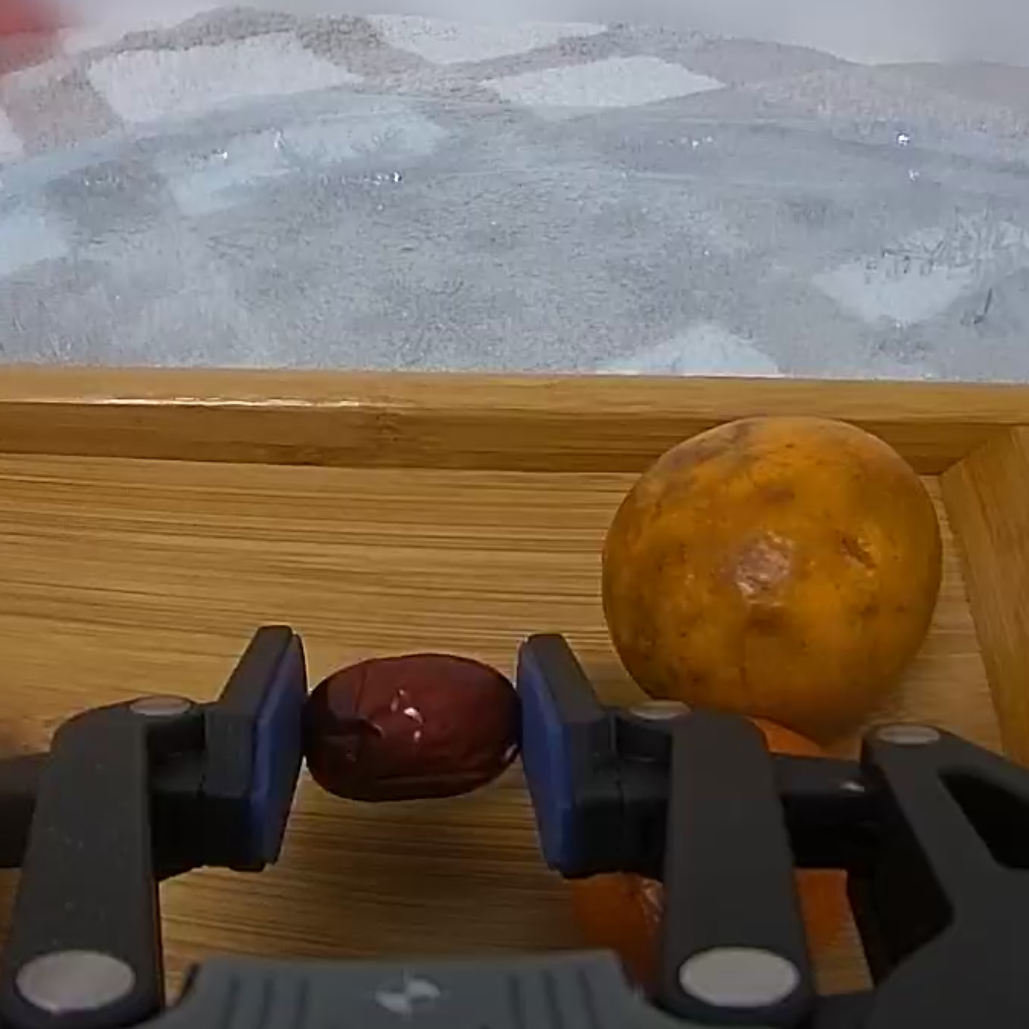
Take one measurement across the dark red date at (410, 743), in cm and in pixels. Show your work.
Actual size ≈ 1.7 cm
Edge pixels: (410, 654), (410, 798)
Size in pixels = 798 - 654 = 144 px
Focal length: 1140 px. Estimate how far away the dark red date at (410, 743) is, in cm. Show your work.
Distance = focal length × actual size / size in pixels = 1140 × 1.7 / 144 = 13.5 cm
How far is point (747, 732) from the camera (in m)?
0.093
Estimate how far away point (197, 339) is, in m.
0.284
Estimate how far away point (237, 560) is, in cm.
21.1
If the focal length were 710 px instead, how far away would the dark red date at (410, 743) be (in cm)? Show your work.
Distance = focal length × actual size / size in pixels = 710 × 1.7 / 144 = 8.4 cm
